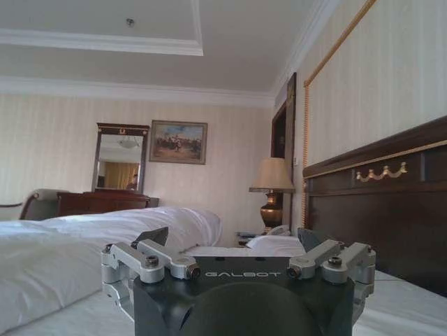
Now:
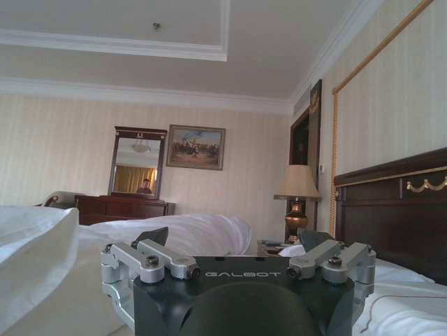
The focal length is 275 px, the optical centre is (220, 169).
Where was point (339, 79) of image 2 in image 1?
[309, 72]
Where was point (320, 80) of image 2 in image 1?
[295, 73]
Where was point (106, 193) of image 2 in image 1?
[90, 189]
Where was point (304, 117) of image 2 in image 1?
[283, 110]
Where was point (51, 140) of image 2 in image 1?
[33, 138]
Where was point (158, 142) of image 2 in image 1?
[141, 138]
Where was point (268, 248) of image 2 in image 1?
[240, 240]
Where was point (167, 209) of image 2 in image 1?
[150, 204]
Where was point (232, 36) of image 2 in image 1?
[206, 31]
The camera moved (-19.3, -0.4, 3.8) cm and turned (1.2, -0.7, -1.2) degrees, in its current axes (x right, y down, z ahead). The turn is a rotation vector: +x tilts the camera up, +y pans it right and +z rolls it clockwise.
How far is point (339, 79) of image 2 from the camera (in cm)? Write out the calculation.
Match in image 1: (309, 72)
Lens distortion: small
Corrected for the turn = (309, 72) rotated by (-1.2, 0.7, 1.2) degrees = (314, 80)
Shift in x = 314 - 339 = -25 px
Pixels from centre = 314 - 220 = 94 px
Depth = (focal length · move right - pixels from centre · move ahead) / shift = (275 · (-19.3) - 94 · 3.8) / (-25) = (-5307.5 - 357.2) / (-25) = -5664.7 / (-25) = 226.6 cm
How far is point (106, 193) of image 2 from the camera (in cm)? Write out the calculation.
Match in image 1: (90, 189)
Lens distortion: small
Corrected for the turn = (90, 189) rotated by (-1.2, 0.7, 1.2) degrees = (93, 192)
Shift in x = 93 - 106 = -13 px
Pixels from centre = 93 - 220 = -127 px
Depth = (focal length · move right - pixels from centre · move ahead) / shift = (275 · (-19.3) - (-127) · 3.8) / (-13) = (-5307.5 - (-482.6)) / (-13) = -4824.9 / (-13) = 371.1 cm
